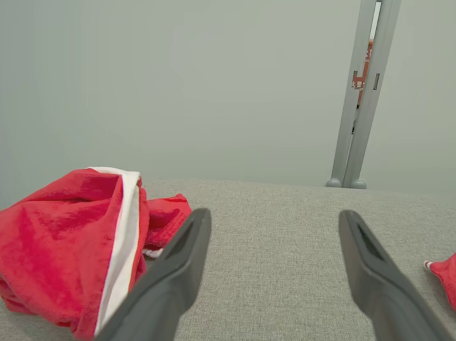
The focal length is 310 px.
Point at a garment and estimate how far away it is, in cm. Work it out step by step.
Pixel: (60, 243)
Endpoints: (11, 309), (119, 169)
Apparent size = √((119 − 11)² + (309 − 169)²) = 177 px
Physical size ≈ 14.1 cm
Distance from the camera = focal length × physical size ÷ apparent size = 310 × 14.1 ÷ 177 = 24.7 cm
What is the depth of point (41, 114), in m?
0.701
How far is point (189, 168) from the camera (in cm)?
77.2
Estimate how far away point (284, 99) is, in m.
0.693
